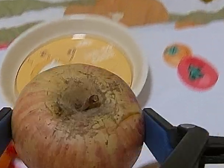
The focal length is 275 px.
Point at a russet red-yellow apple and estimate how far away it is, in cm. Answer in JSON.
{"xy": [78, 126], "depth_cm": 10.8}
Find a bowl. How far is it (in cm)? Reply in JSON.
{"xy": [74, 50], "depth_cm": 41.0}
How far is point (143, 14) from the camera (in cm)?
72.7
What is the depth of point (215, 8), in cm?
70.3
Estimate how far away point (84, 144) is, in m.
0.103
